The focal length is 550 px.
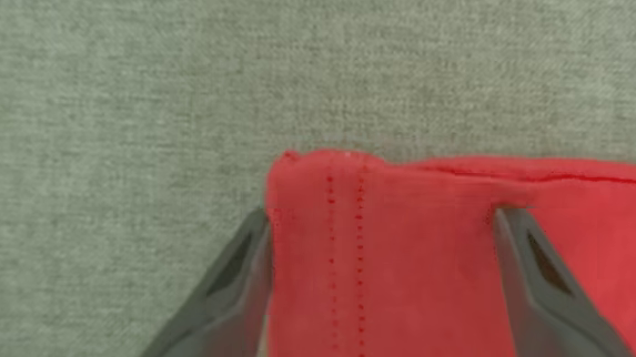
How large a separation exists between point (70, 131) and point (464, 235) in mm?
76

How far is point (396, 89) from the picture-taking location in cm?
10.2

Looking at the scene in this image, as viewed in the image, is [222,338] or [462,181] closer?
[222,338]

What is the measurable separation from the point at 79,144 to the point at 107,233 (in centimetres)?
1.7

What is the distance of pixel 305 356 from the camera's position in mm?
100

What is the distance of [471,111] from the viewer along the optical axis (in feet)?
0.329

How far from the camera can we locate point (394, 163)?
101 mm

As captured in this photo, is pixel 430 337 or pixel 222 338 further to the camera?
pixel 430 337

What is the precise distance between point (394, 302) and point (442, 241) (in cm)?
1.4

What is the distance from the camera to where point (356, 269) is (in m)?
0.100

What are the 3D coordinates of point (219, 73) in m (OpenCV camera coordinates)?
(-0.018, -0.020, 0.105)

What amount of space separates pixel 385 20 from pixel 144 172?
53mm

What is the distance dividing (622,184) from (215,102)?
7.8cm

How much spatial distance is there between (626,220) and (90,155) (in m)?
0.101

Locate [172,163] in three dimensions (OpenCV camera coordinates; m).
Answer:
(-0.027, -0.003, 0.105)

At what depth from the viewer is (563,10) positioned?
0.100m

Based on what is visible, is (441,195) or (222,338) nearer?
(222,338)

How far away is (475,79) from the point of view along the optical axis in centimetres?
10.1

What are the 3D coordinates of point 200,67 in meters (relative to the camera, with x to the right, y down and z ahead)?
(-0.022, -0.021, 0.105)

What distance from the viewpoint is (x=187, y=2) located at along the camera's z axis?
4.18 inches

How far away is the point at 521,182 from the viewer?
98 millimetres
